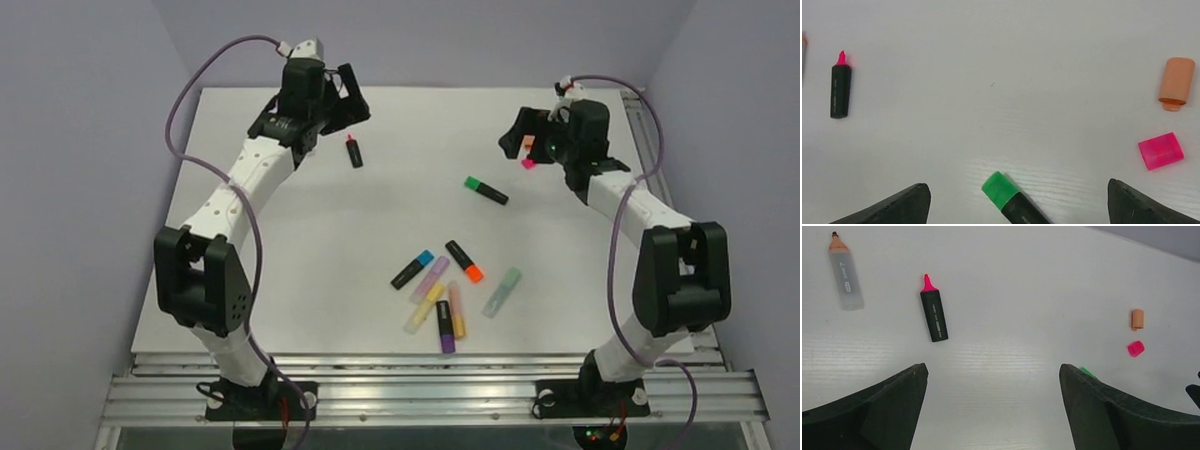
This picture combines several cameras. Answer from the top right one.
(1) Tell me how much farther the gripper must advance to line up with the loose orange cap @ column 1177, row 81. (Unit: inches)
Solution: Roughly 5.0 inches.
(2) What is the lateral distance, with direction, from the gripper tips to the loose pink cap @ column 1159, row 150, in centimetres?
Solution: Around 11.6 centimetres to the right.
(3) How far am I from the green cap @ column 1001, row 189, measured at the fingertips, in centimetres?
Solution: It measures 15.1 centimetres.
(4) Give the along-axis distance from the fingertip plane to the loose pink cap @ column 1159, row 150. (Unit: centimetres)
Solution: 8.2 centimetres forward.
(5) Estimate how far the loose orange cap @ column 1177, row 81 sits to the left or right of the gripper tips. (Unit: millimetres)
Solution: About 132 millimetres to the right, I think.
